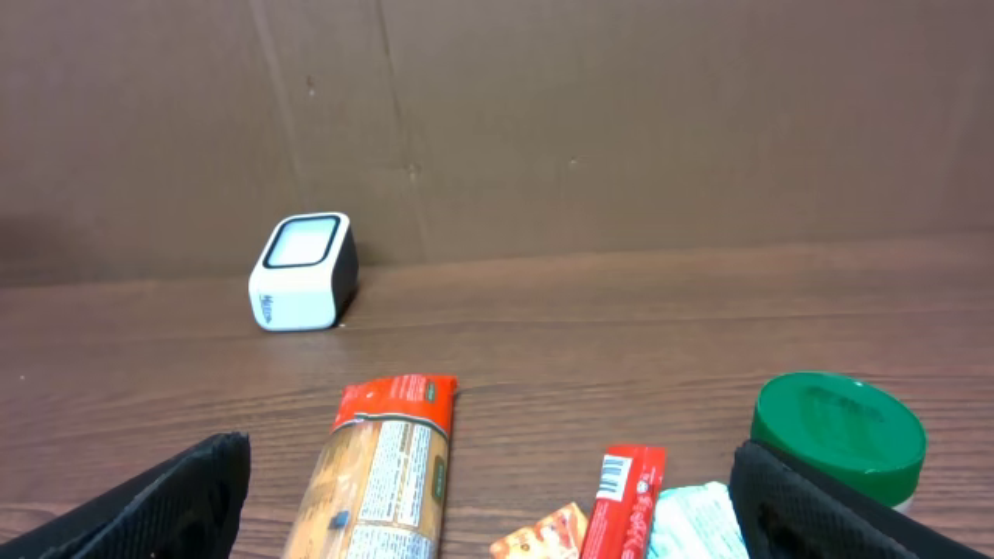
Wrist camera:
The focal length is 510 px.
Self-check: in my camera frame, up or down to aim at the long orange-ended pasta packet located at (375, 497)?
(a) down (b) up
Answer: a
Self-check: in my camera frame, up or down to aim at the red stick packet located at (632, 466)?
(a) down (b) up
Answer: a
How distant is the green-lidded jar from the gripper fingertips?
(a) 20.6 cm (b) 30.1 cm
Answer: a
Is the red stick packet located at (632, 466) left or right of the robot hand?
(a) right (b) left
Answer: a
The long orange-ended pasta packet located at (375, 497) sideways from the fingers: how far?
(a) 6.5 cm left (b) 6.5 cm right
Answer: a
